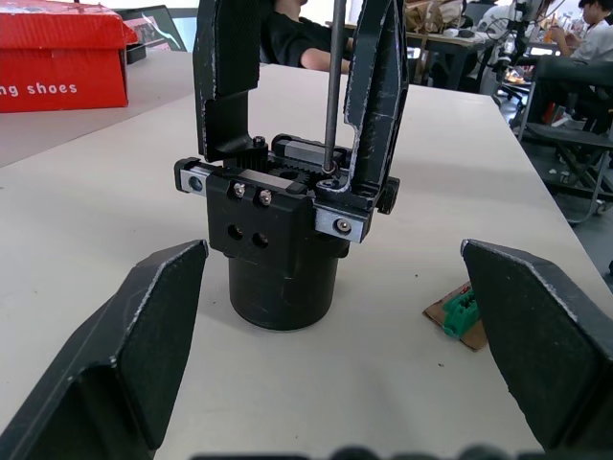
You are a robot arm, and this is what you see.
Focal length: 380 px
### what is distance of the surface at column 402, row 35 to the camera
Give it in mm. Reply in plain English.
The distance from the camera to the surface at column 402, row 35 is 102 mm.

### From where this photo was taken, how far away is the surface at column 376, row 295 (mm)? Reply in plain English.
Along the camera's viewing axis, the surface at column 376, row 295 is 182 mm out.

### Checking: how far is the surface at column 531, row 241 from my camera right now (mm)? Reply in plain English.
In camera coordinates, the surface at column 531, row 241 has a depth of 234 mm.

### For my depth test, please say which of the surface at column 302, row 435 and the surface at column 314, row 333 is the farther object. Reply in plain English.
In terms of distance to the camera, between the surface at column 302, row 435 and the surface at column 314, row 333 the larger belongs to the surface at column 314, row 333.

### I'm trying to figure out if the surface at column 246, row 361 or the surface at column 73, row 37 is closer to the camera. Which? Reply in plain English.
The nearer to the camera, of the surface at column 246, row 361 and the surface at column 73, row 37, is the surface at column 246, row 361.

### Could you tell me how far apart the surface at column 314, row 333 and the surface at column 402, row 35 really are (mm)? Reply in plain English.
In the real scene, the surface at column 314, row 333 and the surface at column 402, row 35 are separated by 114 mm, point to point.

